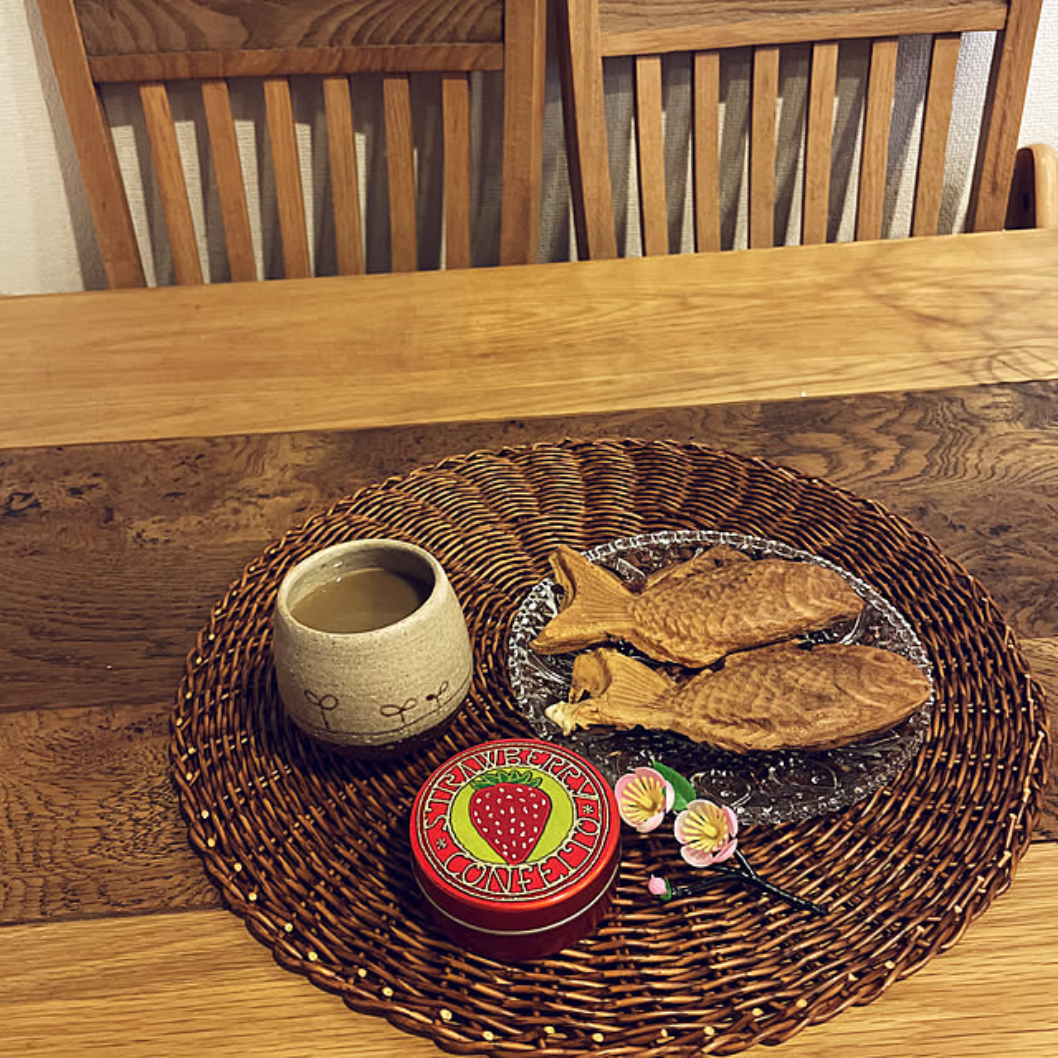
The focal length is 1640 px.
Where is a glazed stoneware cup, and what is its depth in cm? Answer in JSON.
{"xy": [376, 660], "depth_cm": 64.9}
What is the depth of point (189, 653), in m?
0.75
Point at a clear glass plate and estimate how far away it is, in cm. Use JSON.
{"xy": [696, 759], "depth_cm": 68.6}
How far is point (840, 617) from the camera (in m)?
0.73
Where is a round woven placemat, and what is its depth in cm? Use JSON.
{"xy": [648, 949], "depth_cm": 61.9}
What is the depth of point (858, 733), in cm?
66.7
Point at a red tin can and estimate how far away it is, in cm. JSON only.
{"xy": [516, 847], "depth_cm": 61.3}
